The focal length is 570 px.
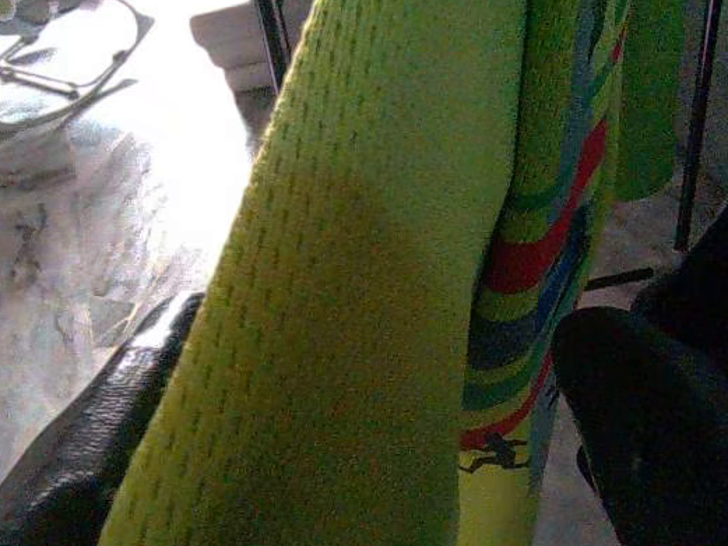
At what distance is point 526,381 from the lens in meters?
0.12

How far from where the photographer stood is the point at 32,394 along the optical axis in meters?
0.87

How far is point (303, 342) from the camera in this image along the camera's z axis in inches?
2.40

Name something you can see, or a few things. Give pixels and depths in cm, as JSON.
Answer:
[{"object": "lime shirt", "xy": [333, 326], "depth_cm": 6.3}]

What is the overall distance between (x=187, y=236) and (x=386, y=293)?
3.410 ft

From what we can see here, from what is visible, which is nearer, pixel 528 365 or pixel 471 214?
pixel 471 214

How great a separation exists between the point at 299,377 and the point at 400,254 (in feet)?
0.06

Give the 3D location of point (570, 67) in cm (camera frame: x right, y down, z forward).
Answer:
(3.2, -3.2, 8.9)

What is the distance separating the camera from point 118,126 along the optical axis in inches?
51.44

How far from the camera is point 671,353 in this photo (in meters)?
0.07

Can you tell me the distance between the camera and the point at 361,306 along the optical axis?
65 millimetres

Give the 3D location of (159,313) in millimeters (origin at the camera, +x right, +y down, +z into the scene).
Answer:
(-29, 6, 80)

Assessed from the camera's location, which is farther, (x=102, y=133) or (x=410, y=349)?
(x=102, y=133)

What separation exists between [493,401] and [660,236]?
94.1 cm

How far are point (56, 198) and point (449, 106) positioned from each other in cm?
127.0

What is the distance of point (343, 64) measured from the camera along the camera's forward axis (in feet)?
0.21

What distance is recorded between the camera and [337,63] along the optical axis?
0.06 metres

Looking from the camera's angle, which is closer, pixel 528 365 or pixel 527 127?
pixel 527 127
